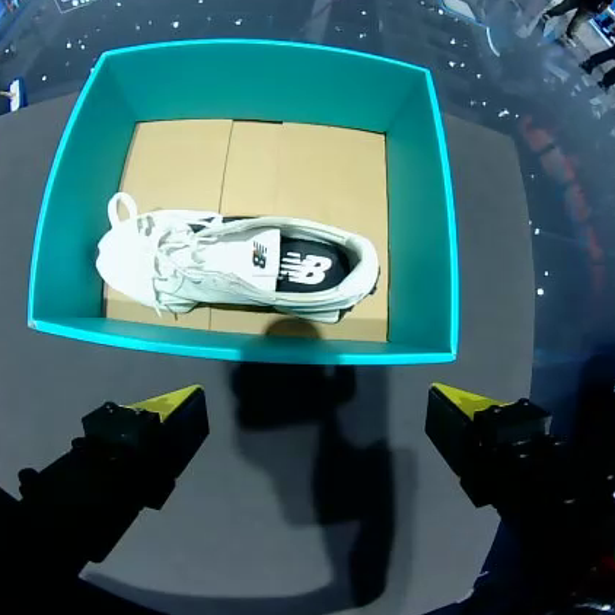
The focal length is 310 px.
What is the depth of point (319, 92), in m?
0.314
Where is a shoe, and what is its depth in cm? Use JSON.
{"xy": [172, 261], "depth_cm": 24.4}
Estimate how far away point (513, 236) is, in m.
0.426
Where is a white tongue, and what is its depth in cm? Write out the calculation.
Position in the image: (249, 254)
Edges: (204, 260), (279, 260)
Span in the image = 279 - 204 = 75 px
Actual span ≈ 6.3 cm
Depth = focal length × actual span / span in the image = 310 × 6.3 / 75 = 26.0 cm
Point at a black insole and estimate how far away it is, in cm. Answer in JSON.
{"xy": [312, 265], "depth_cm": 30.5}
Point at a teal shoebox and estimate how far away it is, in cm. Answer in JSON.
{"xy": [204, 79], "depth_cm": 28.2}
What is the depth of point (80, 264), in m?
0.261
